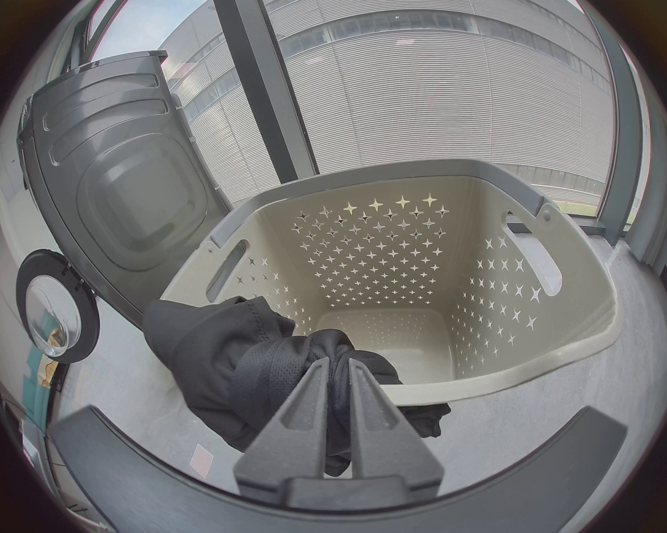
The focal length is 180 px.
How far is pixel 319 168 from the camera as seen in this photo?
616 mm

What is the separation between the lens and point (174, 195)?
0.313 meters

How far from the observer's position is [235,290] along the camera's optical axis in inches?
9.73

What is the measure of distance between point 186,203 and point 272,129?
11.75 inches

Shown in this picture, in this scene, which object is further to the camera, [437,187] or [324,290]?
[324,290]

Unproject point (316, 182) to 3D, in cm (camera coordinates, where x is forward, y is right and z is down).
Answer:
(26.3, -2.6, -12.9)

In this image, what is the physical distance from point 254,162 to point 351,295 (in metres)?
0.632

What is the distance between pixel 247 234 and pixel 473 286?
0.390 m

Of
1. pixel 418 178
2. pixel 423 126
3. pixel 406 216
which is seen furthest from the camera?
pixel 423 126

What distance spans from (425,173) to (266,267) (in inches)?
11.53

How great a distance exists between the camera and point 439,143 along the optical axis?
0.461 meters

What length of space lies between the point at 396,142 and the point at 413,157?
73 mm

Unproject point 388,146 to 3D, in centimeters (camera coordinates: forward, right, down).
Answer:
(51.4, 18.0, -39.2)

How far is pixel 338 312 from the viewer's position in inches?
18.96

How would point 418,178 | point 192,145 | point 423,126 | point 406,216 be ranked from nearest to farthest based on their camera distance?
point 418,178, point 406,216, point 192,145, point 423,126

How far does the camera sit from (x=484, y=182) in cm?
18.1

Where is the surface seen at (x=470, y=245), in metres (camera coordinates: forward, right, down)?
(0.256, 0.228, -0.035)

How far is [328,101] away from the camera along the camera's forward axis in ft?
1.456

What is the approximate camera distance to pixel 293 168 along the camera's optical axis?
0.492m

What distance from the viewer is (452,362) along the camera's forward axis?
1.060 ft

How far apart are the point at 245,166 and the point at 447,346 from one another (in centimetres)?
91.0

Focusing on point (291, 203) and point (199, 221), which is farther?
point (199, 221)
